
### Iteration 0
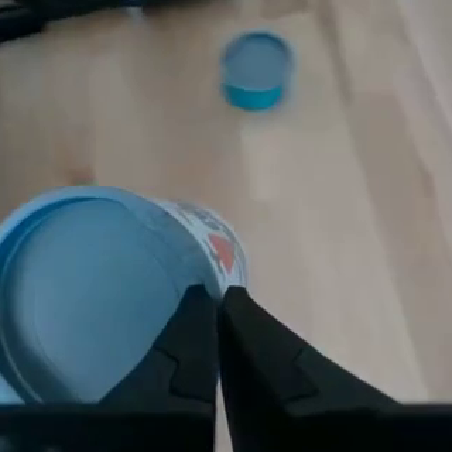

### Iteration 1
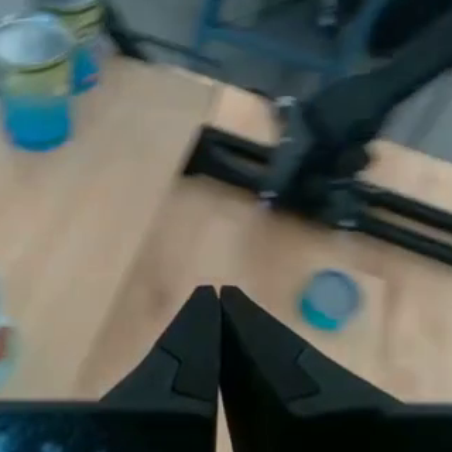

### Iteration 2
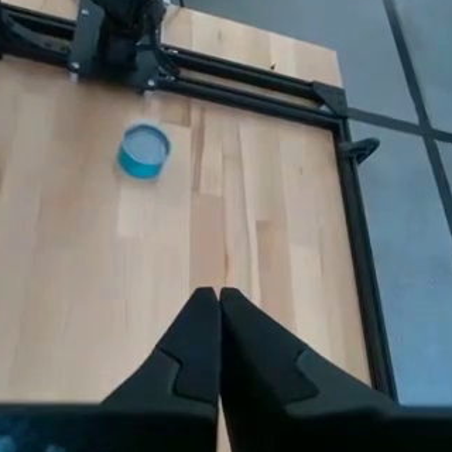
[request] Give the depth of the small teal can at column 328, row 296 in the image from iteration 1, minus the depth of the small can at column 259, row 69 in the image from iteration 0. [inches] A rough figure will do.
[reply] 4 in.
